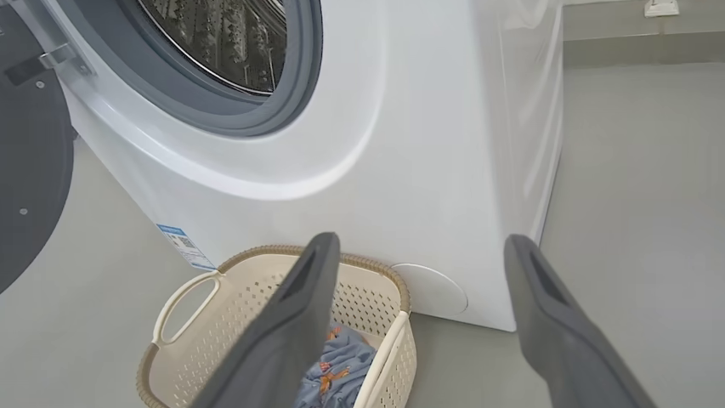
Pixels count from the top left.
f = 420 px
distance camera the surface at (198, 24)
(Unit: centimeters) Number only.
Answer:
60.7
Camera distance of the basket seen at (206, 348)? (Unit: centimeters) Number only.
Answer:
56.2
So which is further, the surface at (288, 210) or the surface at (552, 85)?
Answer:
surface at (552, 85)
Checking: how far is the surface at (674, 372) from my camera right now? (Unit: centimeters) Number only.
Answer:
42.3
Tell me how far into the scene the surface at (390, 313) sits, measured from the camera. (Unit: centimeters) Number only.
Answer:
53.4
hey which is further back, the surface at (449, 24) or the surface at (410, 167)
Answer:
surface at (410, 167)
